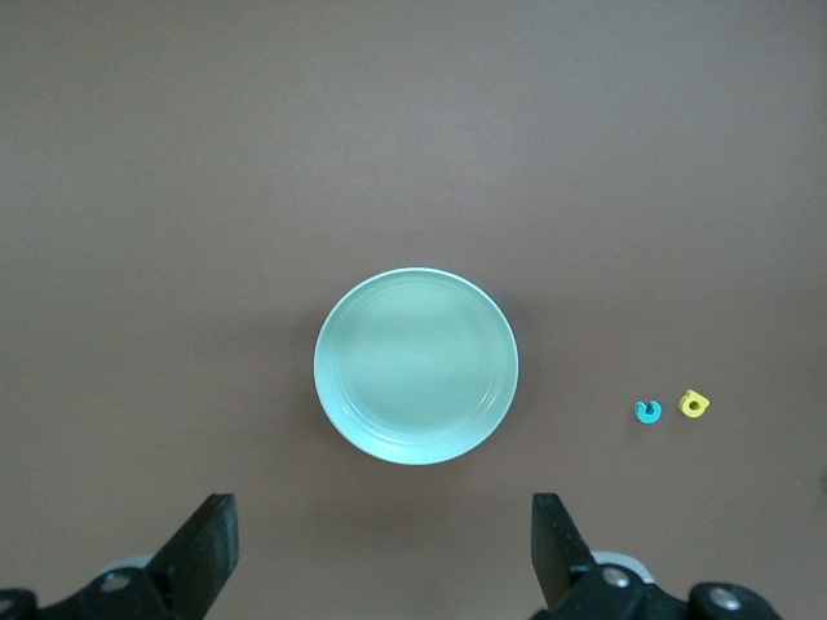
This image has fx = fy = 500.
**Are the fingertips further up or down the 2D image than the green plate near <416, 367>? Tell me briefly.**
In the 2D image, the fingertips appear further down.

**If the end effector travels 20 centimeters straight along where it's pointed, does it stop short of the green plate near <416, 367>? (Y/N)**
Y

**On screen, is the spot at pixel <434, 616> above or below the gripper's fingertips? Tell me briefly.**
In the picture, the spot at pixel <434, 616> is below the gripper's fingertips.

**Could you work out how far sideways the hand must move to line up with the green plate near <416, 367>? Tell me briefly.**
0.9 centimeters right.

